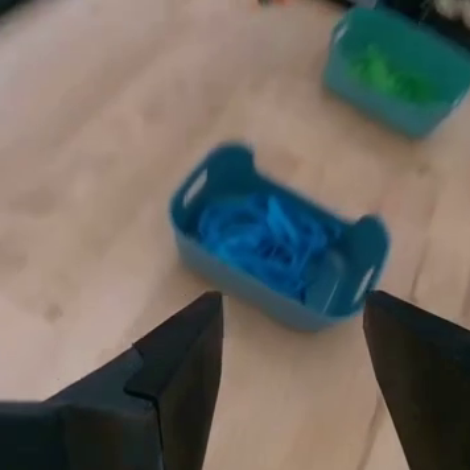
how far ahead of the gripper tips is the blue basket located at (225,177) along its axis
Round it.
25 centimetres

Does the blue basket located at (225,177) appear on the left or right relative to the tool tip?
left

